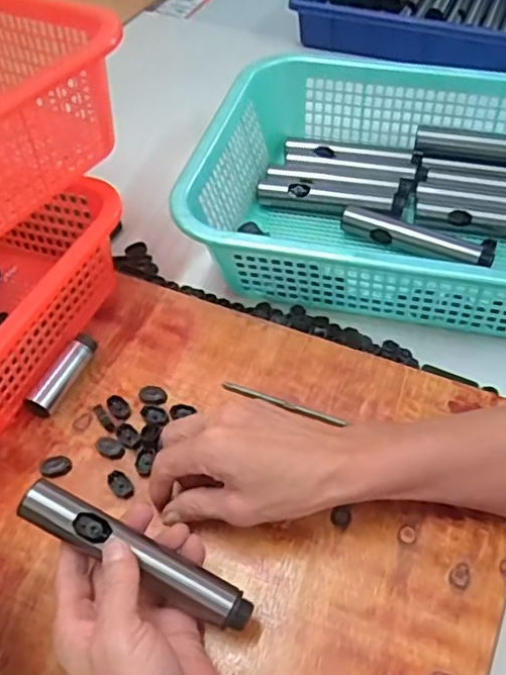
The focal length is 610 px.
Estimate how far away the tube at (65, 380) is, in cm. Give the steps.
Opposite edges: (90, 337), (33, 413)
Real size ~ 7.7 cm
Apparent size = sqrt((90 - 33)**2 + (413 - 337)**2) = 95 px
Depth = focal length * real size / apparent size = 610 * 7.7 / 95 = 49.4 cm
